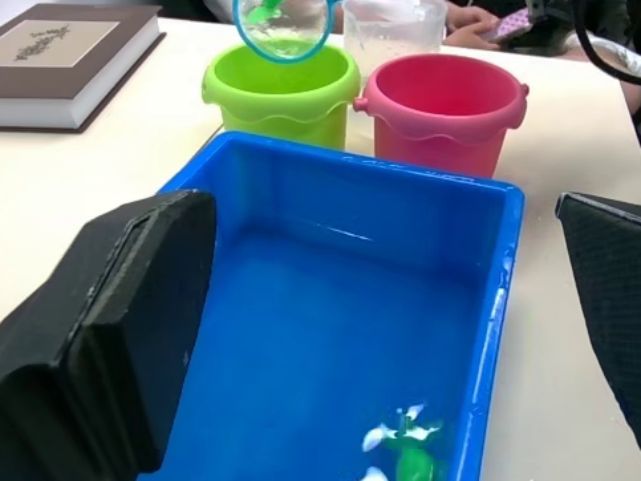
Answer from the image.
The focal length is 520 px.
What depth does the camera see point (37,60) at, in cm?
Roughly 56.8 centimetres from the viewpoint.
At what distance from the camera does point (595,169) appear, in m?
Roughly 0.426 metres.
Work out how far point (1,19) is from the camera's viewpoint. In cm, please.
It's 70.0 centimetres away.
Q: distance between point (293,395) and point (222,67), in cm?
24.3 centimetres
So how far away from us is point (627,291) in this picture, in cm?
Approximately 7.3 centimetres.
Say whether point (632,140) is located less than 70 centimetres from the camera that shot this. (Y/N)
Y
